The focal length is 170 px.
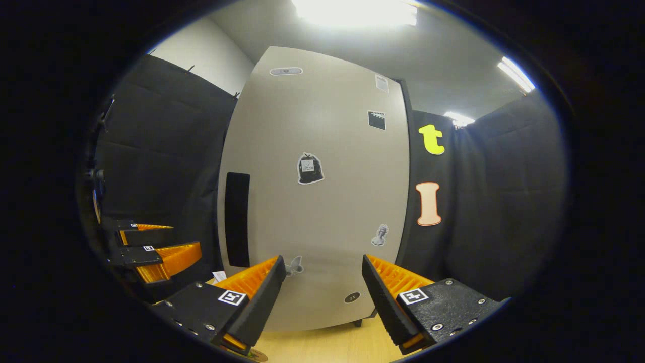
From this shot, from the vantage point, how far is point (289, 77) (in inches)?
7.84

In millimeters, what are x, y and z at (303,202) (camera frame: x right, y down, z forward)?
(-27, 27, 214)

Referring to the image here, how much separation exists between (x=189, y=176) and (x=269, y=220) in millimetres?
586

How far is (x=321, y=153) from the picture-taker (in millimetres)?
226

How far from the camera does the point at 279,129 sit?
19.8cm

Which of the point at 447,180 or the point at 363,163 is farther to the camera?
the point at 447,180

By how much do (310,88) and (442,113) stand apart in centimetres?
147.6

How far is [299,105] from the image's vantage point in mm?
209

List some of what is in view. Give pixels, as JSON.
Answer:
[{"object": "handle", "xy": [237, 219]}]

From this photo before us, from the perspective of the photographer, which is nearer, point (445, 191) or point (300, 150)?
point (300, 150)

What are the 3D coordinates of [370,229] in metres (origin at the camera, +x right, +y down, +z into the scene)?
(0.082, 0.089, 0.267)

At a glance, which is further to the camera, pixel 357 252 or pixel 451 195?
pixel 451 195

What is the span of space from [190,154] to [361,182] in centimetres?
69.0

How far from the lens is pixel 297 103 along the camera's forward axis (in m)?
0.21

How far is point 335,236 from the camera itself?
0.24m

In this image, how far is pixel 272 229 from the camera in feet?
0.63

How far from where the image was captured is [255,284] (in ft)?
0.30

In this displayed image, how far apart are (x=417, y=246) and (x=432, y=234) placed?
0.13 metres
